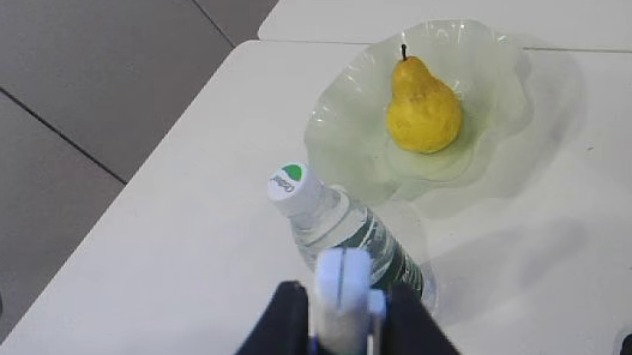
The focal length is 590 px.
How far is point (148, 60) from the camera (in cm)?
131.0
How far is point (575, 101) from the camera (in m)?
0.521
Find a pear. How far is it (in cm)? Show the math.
Pixel: (425, 108)
Opposite edges: (392, 86), (450, 143)
Size in the image = √((450 − 392)² + (143 − 86)²) = 81 px
Physical size ≈ 7.5 cm
Depth = focal length × physical size / size in the image = 590 × 7.5 / 81 = 54.6 cm
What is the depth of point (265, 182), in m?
0.678
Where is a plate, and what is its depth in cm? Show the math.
Pixel: (353, 155)
Opposite edges: (305, 139), (520, 84)
Size in the image = √((520 − 305)² + (139 − 84)²) = 222 px
Physical size ≈ 21.2 cm
Depth = focal length × physical size / size in the image = 590 × 21.2 / 222 = 56.3 cm
